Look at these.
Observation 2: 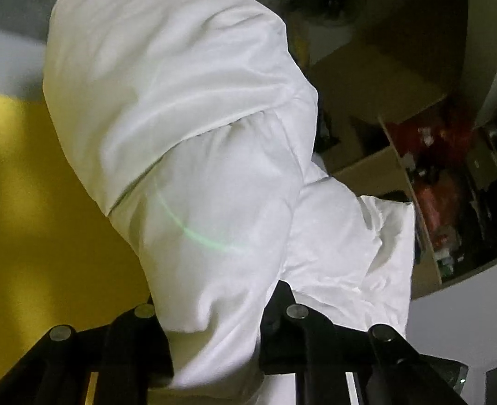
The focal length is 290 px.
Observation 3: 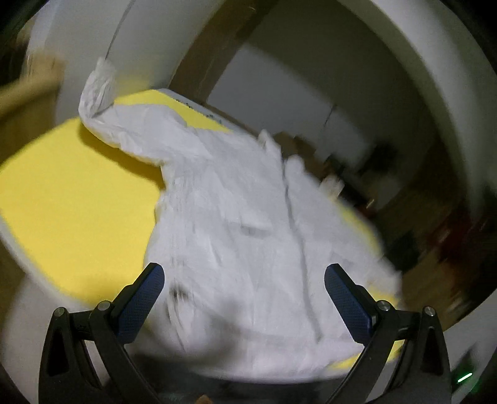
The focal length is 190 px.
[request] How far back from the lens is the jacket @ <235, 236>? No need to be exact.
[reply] Roughly 34cm
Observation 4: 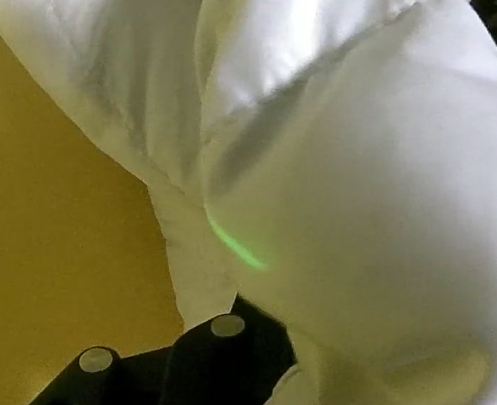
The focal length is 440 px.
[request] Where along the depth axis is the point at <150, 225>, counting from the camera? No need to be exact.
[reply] Roughly 27cm
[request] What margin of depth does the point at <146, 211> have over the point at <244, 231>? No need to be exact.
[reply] Roughly 18cm
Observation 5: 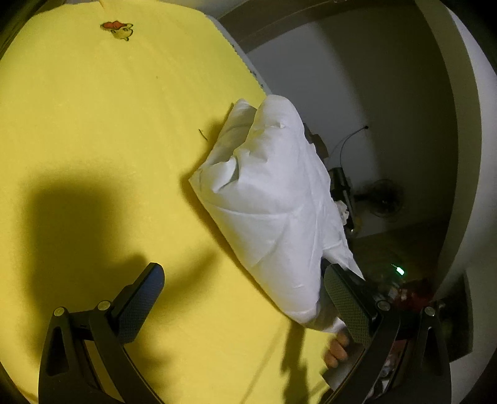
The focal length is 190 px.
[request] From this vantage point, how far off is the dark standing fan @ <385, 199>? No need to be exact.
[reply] Roughly 167cm
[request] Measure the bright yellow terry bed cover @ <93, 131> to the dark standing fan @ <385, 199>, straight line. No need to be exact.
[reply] Roughly 225cm
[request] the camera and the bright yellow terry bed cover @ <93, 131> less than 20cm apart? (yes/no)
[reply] Yes
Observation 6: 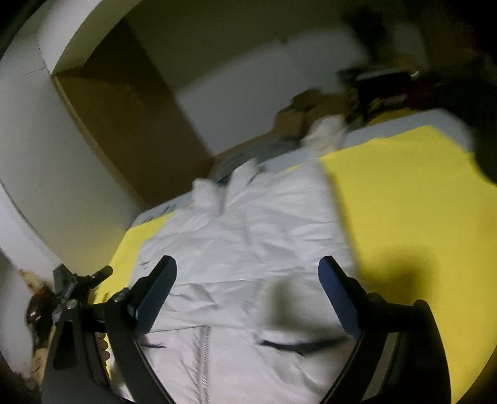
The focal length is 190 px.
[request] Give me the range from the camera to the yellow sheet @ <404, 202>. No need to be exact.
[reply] Roughly 25cm
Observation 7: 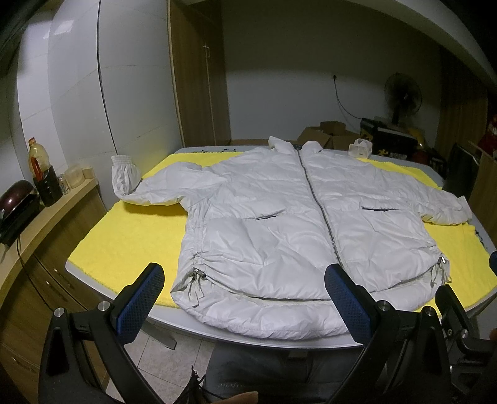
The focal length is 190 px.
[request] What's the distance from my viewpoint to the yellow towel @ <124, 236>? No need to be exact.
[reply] Roughly 41cm
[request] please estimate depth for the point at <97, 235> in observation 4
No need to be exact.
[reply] Roughly 24cm
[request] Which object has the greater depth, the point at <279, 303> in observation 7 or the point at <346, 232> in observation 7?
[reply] The point at <346, 232> in observation 7
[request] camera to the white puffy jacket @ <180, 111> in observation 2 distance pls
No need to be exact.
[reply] Roughly 9cm
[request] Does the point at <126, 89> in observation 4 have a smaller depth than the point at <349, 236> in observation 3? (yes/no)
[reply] Yes
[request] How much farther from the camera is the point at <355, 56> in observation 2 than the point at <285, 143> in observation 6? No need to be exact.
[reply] 64cm
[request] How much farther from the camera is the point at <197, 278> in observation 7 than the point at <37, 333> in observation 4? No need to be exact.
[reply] 8cm
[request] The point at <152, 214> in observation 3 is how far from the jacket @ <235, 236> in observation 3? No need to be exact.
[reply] Roughly 15cm
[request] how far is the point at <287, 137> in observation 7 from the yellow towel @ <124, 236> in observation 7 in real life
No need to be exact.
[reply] Roughly 201cm
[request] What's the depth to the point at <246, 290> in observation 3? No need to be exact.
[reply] Roughly 25cm
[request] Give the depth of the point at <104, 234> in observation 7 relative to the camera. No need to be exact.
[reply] Roughly 42cm
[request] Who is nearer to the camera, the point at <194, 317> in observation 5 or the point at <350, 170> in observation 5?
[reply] The point at <194, 317> in observation 5
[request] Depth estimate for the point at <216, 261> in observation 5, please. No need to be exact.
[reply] Roughly 18cm
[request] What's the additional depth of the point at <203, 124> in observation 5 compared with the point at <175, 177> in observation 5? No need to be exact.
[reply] Roughly 5cm
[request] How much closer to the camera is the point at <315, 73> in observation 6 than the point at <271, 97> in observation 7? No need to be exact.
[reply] 45cm
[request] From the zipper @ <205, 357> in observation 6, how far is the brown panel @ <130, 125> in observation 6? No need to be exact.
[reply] Roughly 134cm
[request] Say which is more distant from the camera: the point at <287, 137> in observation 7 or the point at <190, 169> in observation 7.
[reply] The point at <287, 137> in observation 7
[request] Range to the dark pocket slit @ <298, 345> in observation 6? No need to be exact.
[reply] Roughly 17cm
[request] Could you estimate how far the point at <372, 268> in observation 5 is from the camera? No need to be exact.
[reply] Roughly 207cm
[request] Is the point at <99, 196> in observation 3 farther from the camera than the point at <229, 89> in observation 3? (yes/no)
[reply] No
